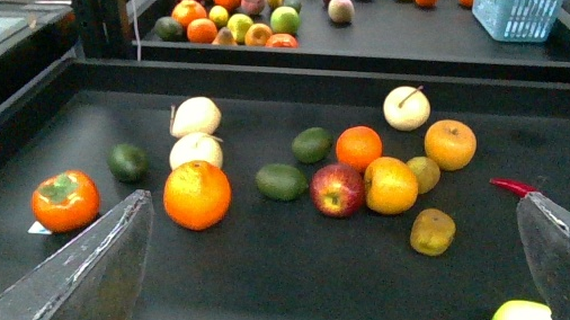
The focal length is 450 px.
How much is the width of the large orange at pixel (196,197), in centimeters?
Close to 10 cm.

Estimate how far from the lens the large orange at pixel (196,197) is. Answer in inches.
About 25 in.

